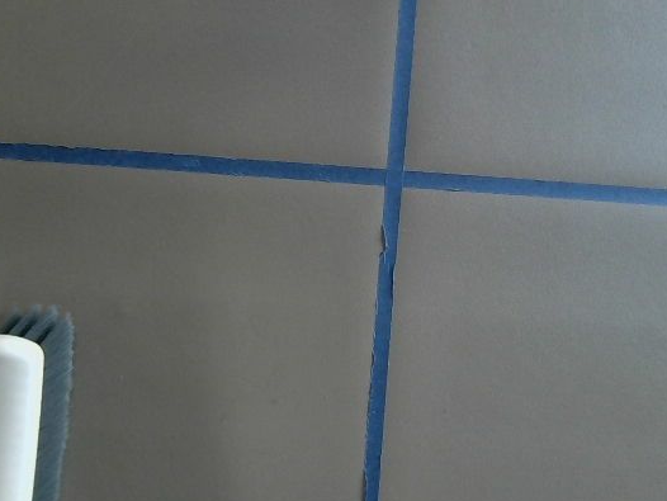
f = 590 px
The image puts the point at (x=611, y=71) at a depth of 36 centimeters.
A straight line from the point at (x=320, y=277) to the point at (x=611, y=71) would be 21 centimeters long.
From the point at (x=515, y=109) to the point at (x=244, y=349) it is 22 centimeters.
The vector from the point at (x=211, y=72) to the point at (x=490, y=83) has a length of 16 centimeters.
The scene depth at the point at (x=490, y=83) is 35 centimeters.
